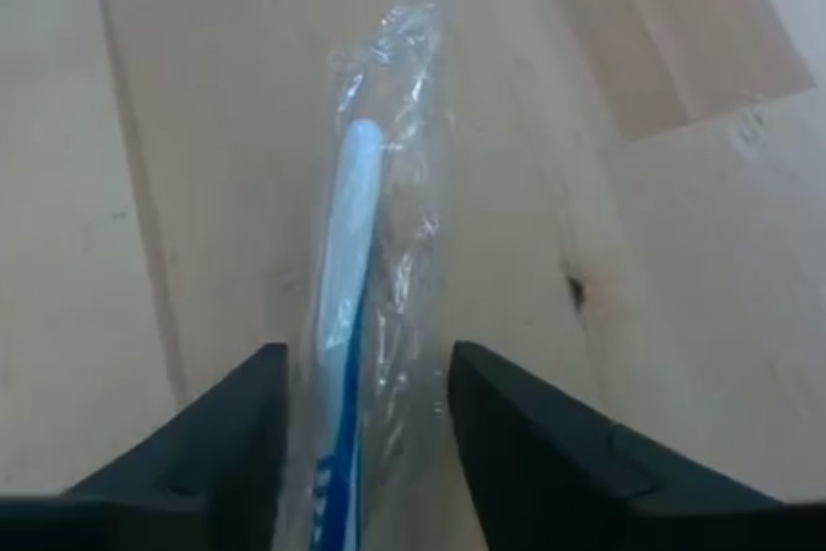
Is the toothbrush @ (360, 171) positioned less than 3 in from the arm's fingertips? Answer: yep
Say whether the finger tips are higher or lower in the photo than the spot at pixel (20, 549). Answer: higher
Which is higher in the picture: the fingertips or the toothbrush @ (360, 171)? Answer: the toothbrush @ (360, 171)
